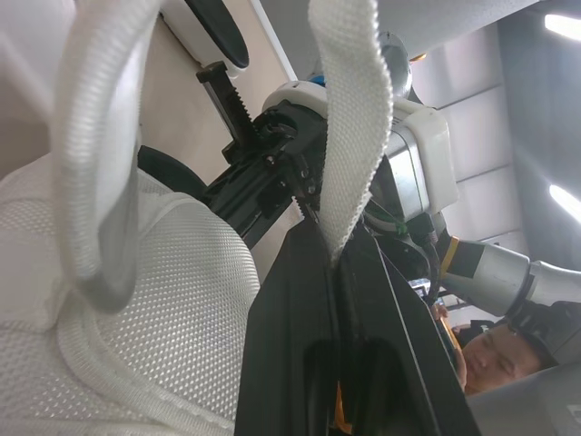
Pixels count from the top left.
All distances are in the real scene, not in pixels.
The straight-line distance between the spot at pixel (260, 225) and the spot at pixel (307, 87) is 80 mm.
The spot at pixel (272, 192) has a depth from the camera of 180 mm.
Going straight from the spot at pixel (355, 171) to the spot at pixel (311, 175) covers 114 mm.
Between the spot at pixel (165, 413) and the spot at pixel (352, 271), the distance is 57 mm.
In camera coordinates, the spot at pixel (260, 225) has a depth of 180 mm.
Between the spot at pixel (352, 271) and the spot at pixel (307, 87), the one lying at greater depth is the spot at pixel (307, 87).
